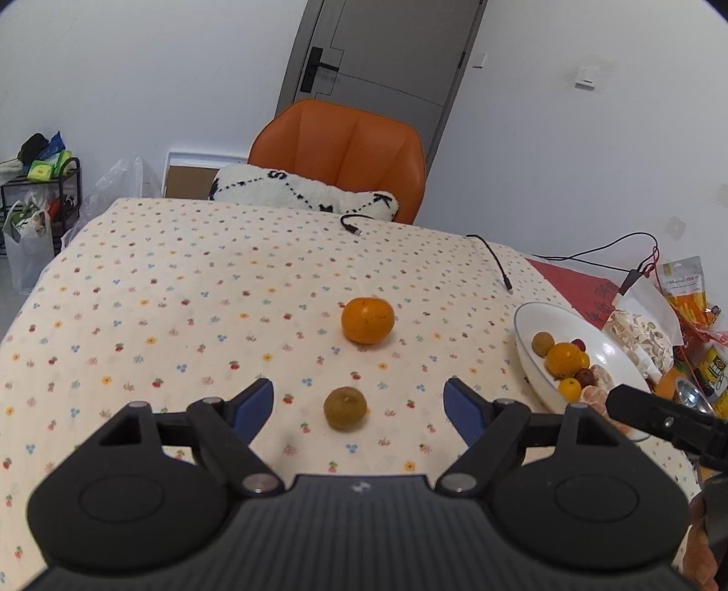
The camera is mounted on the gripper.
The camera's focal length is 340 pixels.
- checking depth order, point (90, 351) or point (368, 213) nearer the camera? Use a full sentence.
- In this photo, of point (90, 351) and point (368, 213), the one closer to the camera is point (90, 351).
- Which of point (218, 34) or point (340, 100) is the shorter distance from the camera? Use a full sentence.
- Of point (218, 34) and point (340, 100), the lower depth value goes to point (218, 34).
- What depth does the camera see point (438, 330) at? (in cm) Tell me briefly.
- The range from the camera to point (438, 330) is 32.8 centimetres.
- what depth is point (239, 197) at
(in cm) Tell me briefly.
- The picture puts point (239, 197) at a depth of 74.3 centimetres.
- Can you tell how far point (145, 91) is from the camera? (in cm) Use a full sentence.
- By my estimate, point (145, 91) is 109.6 centimetres from the camera.
- Estimate, in the real 3D scene, the distance from point (368, 213) to point (218, 34). (in cm) Tell me briefly.
- Between point (368, 213) and point (218, 34), the distance is 121.7 centimetres.
